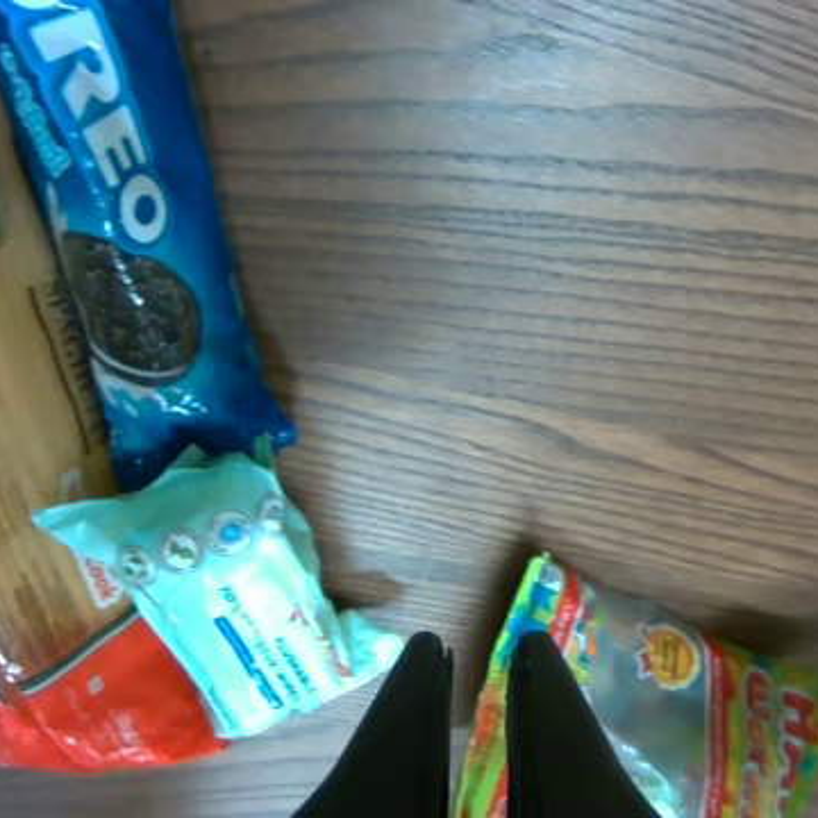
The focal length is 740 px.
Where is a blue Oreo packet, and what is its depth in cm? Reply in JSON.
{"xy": [82, 53], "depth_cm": 17.8}
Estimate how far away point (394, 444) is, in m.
0.27
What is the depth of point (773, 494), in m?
0.30
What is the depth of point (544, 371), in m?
0.27
